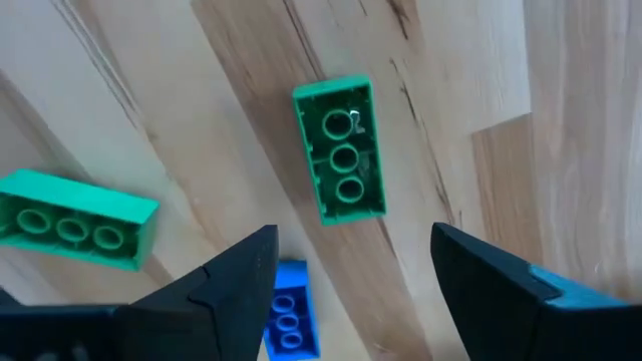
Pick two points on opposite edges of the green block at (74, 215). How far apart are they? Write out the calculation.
True size ≈ 3.7 cm
Edge pixels: (67, 255), (81, 183)
Size in the image = √((81 - 67)² + (255 - 183)²) = 73 px
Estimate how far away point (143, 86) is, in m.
0.147
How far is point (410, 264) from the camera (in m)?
0.206
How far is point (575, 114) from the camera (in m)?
0.167
